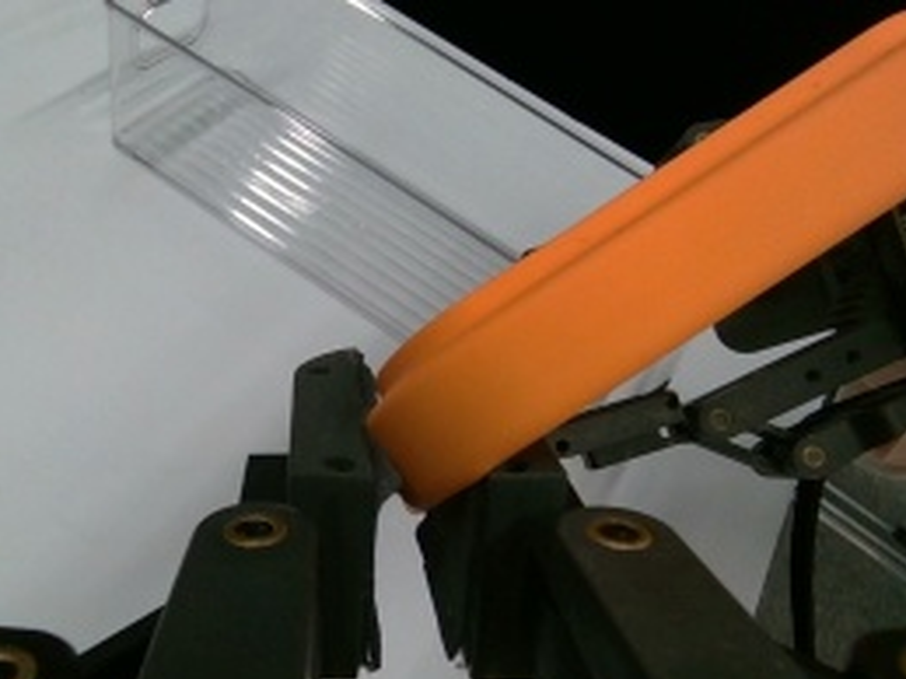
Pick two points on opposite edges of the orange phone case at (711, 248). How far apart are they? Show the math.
Physical size ≈ 1.7 cm
Opposite edges: (660, 170), (744, 298)
Apparent size = sqrt((744 - 660)^2 + (298 - 170)^2) = 153 px
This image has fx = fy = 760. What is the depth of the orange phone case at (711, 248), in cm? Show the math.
Distance = focal length * physical size / apparent size = 760 * 1.7 / 153 = 8.4 cm
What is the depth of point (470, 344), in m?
0.088
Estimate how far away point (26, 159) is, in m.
0.351
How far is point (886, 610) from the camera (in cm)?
98.9
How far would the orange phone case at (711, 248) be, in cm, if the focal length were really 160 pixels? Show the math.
Distance = focal length * physical size / apparent size = 160 * 1.7 / 153 = 1.8 cm
